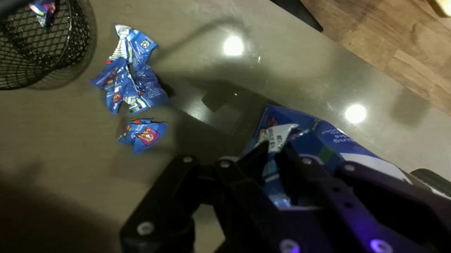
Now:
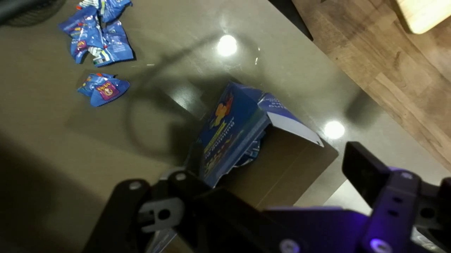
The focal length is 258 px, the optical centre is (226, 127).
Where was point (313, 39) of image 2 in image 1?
[322, 29]
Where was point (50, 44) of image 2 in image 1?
[85, 99]
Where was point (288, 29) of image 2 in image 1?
[318, 41]
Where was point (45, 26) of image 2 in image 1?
[78, 83]
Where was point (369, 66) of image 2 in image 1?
[385, 45]
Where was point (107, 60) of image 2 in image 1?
[143, 107]
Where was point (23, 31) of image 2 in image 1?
[57, 92]
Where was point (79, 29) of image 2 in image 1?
[111, 82]
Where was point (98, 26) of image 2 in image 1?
[129, 76]
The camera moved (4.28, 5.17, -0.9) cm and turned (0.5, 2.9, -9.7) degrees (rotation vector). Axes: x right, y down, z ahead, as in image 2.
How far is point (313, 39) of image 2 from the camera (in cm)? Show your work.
Match in image 1: (322, 29)
Lens distortion: small
With the camera's turn undone = (322, 29) rotated by (-0.5, -2.9, 9.7) degrees = (322, 49)
Shift in y = 49 - 39 = 10 px
Pixels from centre = 49 - 127 = -78 px
Depth = (focal length * move down - pixels from centre * move ahead) / shift = (258 * 5.17 - (-78) * (-0.9)) / 10 = (1333.86 - 70.2) / 10 = 1263.66 / 10 = 126.4 cm
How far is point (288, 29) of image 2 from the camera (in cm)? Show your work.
Match in image 1: (318, 41)
Lens distortion: small
With the camera's turn undone = (318, 41) rotated by (-0.5, -2.9, 9.7) degrees = (316, 60)
Shift in y = 60 - 29 = 31 px
Pixels from centre = 60 - 127 = -67 px
Depth = (focal length * move down - pixels from centre * move ahead) / shift = (258 * 5.17 - (-67) * (-0.9)) / 31 = (1333.86 - 60.3) / 31 = 1273.56 / 31 = 41.1 cm
